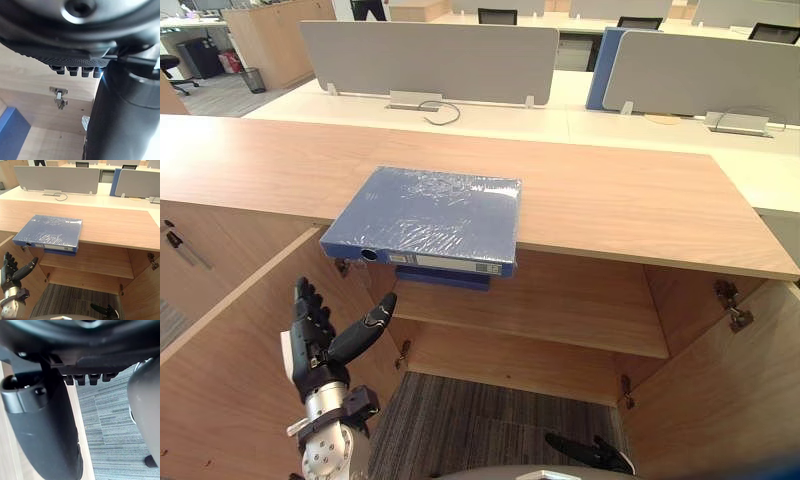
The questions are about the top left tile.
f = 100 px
Depth of the spot at pixel (2, 131) minus depth of the spot at pixel (88, 18)?
Answer:
34 cm
The spot at pixel (2, 131) and the spot at pixel (89, 11): distance?
Answer:
51 cm
Report the depth value at the door hinge at (59, 98).
Answer:
31 cm
